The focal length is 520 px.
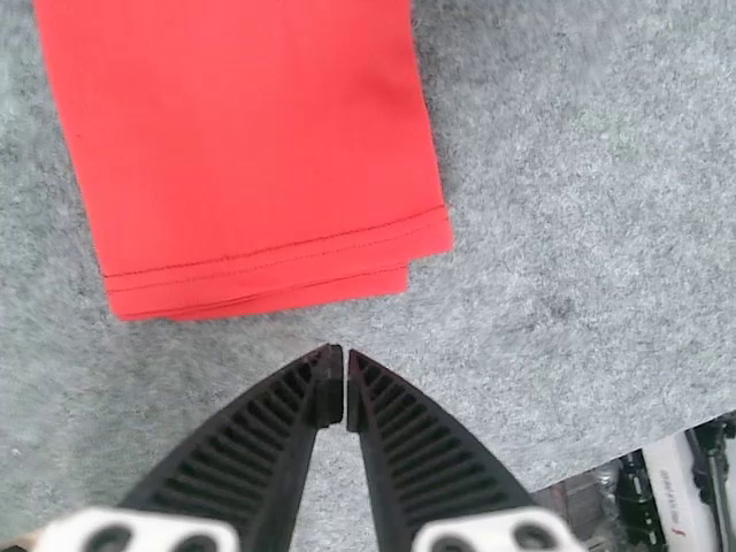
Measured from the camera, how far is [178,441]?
266 mm

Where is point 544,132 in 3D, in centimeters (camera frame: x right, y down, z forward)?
(8.2, -7.2, 26.0)

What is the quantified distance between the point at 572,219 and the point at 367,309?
0.384 feet

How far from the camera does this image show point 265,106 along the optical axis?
0.699 feet

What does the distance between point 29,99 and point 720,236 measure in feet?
1.143

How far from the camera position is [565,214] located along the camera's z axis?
27.1cm

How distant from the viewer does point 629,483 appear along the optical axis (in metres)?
1.187

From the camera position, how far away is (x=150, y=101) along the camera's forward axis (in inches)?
8.26

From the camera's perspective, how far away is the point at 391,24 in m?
0.206

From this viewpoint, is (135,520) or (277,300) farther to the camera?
(277,300)

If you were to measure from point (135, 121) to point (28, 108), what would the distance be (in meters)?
0.055

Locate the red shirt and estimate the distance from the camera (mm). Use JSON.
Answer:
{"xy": [242, 138], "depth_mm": 215}

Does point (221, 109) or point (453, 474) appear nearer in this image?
point (453, 474)

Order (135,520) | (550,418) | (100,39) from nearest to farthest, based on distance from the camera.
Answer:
1. (135,520)
2. (100,39)
3. (550,418)

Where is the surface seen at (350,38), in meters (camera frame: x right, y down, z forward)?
(-0.012, -0.095, 0.207)

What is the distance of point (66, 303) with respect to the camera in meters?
0.243

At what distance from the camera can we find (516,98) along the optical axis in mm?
254

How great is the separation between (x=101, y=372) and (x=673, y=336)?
305 mm
